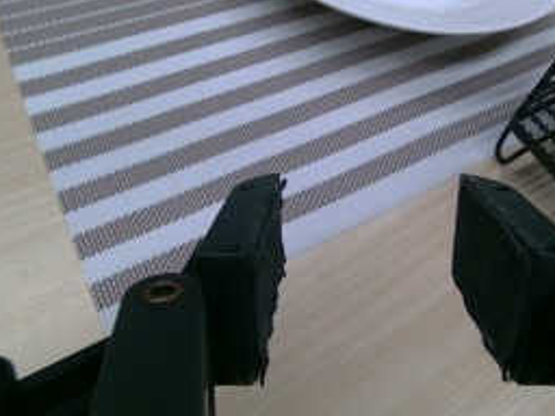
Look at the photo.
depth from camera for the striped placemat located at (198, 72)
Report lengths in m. 0.245
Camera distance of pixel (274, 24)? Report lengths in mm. 266
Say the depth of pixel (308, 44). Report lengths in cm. 26.0
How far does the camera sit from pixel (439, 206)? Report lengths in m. 0.212
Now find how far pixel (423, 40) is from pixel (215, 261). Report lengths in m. 0.240
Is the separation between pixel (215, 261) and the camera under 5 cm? No.
